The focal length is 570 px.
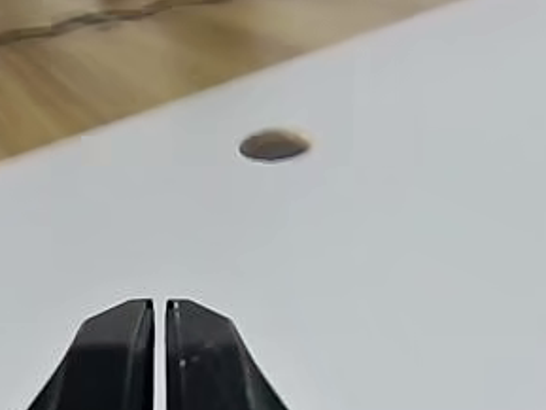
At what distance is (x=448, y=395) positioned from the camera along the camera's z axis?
0.225m

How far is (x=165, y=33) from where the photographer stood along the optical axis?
2.294 feet

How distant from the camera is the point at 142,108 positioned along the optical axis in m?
0.511

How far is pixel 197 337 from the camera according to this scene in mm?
78

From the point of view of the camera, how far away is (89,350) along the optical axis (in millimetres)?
72

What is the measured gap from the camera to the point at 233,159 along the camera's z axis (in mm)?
409
